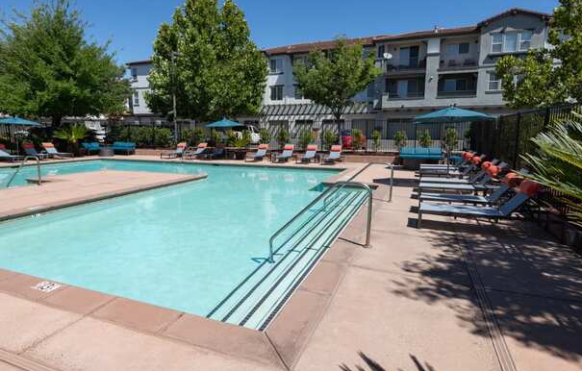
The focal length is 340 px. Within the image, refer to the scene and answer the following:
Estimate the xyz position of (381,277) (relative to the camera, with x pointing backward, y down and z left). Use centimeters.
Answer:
(-415, 112, -111)

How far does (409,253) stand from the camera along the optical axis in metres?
5.00

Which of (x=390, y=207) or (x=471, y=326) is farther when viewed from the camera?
(x=390, y=207)

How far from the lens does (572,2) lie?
1239 centimetres

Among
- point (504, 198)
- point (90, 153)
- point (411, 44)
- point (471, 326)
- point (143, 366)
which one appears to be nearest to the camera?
point (143, 366)

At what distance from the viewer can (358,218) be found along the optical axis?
22.5ft

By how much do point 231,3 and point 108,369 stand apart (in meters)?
27.8

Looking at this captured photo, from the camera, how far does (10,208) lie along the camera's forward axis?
7.96 metres

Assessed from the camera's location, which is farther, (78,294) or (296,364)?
(78,294)

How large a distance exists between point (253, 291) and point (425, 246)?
274 cm

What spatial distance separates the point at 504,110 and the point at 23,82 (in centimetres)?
3722

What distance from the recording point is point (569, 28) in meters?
12.6

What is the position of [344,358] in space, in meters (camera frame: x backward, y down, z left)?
(-2.67, 1.37, -0.42)

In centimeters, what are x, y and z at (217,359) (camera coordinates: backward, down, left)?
(-265, 138, 58)

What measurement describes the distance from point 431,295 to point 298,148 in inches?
744

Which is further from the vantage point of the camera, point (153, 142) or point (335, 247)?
point (153, 142)

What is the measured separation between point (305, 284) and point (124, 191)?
8453 millimetres

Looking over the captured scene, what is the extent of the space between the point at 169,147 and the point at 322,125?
1658cm

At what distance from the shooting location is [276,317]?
10.6 ft

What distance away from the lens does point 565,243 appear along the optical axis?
17.7 ft

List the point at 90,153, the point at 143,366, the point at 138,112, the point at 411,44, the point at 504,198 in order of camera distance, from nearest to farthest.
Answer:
the point at 143,366 → the point at 504,198 → the point at 90,153 → the point at 411,44 → the point at 138,112

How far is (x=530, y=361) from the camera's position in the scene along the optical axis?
2639 mm

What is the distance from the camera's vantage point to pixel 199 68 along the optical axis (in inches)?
927
